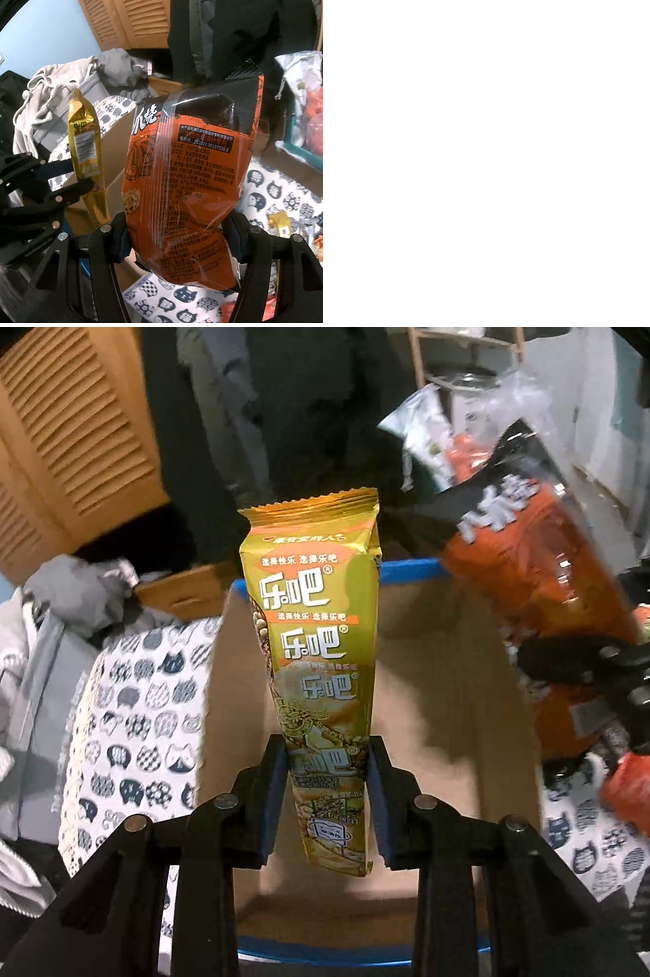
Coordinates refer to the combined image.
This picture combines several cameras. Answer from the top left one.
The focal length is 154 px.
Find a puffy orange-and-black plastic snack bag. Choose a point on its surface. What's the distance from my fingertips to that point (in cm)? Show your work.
Where the fingertips would meet: at (182, 203), depth ≈ 12.9 cm
Puffy orange-and-black plastic snack bag: at (187, 173), depth ≈ 7.5 cm
Ahead = object depth − fingertip depth = 7.5 − 12.9 = -5.4 cm
Right of the fingertips ≈ 0.2 cm
Down from the fingertips ≈ -3.0 cm
Distance = √(ahead² + right² + down²) = √((-5.4)² + 0.2² + (-3.0)²) = 6.2 cm
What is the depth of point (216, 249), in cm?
8.0
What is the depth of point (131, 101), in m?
0.473
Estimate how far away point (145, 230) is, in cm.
7.7
